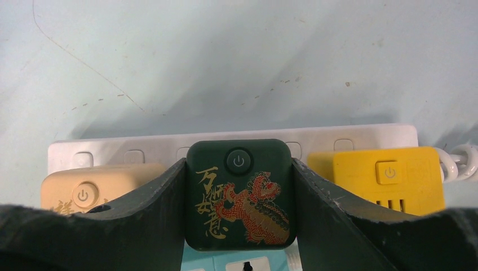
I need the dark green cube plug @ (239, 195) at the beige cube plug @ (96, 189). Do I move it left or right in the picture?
left
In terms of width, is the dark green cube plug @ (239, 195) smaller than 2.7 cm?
no
